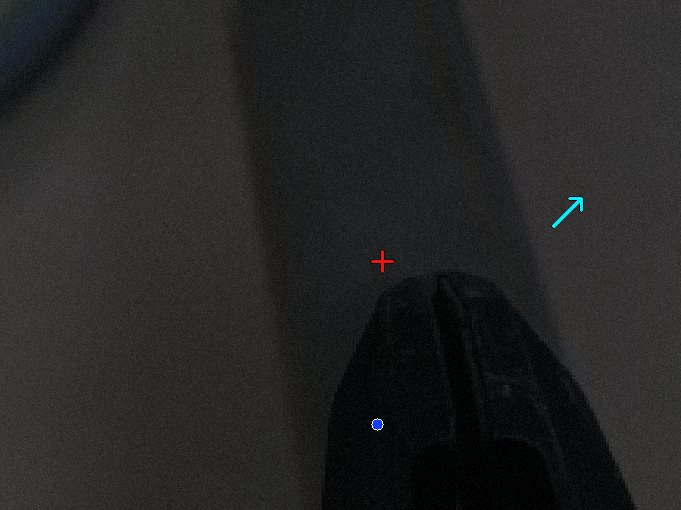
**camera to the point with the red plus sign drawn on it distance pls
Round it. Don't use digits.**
Eleven centimetres

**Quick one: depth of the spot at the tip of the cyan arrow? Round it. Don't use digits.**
Thirteen centimetres

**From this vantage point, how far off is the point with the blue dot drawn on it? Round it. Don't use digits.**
Six centimetres

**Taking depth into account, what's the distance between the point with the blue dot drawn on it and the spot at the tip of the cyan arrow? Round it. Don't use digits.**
Ten centimetres

